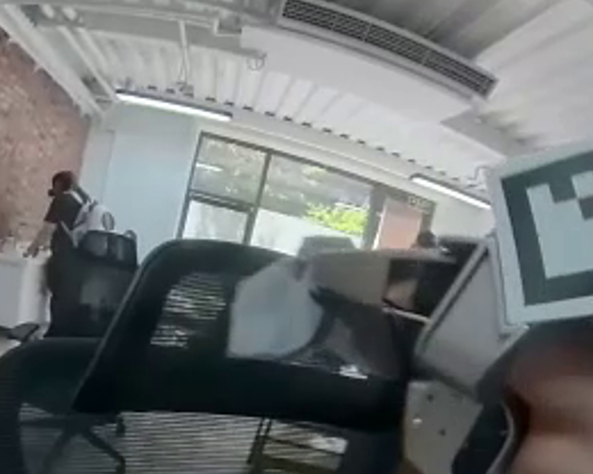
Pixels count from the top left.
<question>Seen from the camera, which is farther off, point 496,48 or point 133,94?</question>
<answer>point 133,94</answer>
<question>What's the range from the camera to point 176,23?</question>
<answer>2.21 m</answer>
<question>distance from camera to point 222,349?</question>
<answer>0.26 m</answer>
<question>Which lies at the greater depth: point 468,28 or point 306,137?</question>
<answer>point 306,137</answer>
